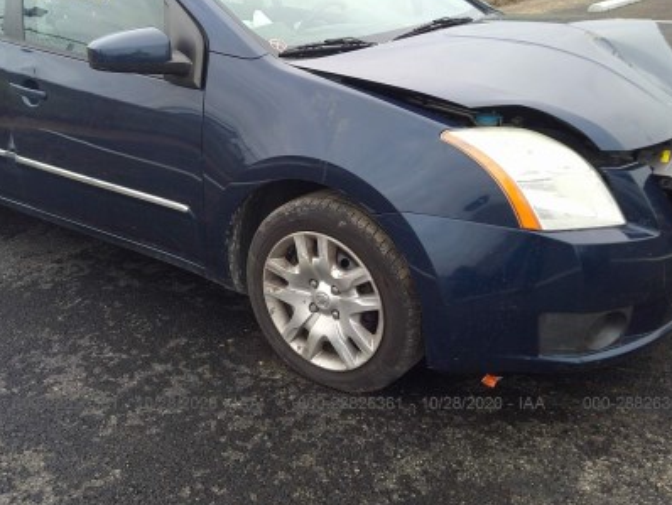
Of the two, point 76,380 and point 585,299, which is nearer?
point 585,299

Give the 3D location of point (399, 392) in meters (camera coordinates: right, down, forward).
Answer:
(0.21, 0.47, 2.92)

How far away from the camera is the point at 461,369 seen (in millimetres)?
2658

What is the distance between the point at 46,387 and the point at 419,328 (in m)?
1.33

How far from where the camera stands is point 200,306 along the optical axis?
354 cm

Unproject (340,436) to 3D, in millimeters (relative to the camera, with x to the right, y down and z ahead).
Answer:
(11, 570, 2696)

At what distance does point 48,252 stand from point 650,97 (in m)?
2.78

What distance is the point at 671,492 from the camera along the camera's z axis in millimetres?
2461

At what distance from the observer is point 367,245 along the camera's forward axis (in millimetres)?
2633

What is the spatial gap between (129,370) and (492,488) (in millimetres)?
1344

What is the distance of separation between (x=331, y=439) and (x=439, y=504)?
42 centimetres

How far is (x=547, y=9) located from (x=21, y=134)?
10105 millimetres

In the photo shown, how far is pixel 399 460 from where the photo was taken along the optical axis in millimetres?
2591

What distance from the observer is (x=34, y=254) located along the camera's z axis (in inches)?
160

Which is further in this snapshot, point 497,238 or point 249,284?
point 249,284

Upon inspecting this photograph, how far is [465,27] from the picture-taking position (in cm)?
340

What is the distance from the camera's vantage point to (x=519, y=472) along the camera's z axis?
8.37 ft

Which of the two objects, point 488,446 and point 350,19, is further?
point 350,19

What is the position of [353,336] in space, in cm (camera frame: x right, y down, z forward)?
(6, 27, 279)

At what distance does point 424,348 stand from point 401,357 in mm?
78

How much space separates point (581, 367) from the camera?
258 centimetres
